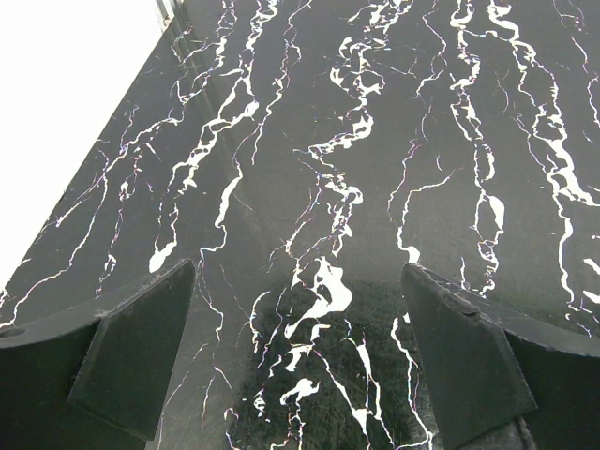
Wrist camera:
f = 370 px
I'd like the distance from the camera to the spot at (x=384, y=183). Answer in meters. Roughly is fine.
0.28m

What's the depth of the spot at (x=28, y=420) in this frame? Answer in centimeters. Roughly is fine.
6cm

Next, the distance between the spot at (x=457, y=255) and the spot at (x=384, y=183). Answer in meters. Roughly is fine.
0.08m

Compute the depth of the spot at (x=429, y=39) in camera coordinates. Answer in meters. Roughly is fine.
0.37m

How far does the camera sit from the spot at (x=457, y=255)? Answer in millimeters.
240mm

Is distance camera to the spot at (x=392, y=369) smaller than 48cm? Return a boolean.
True

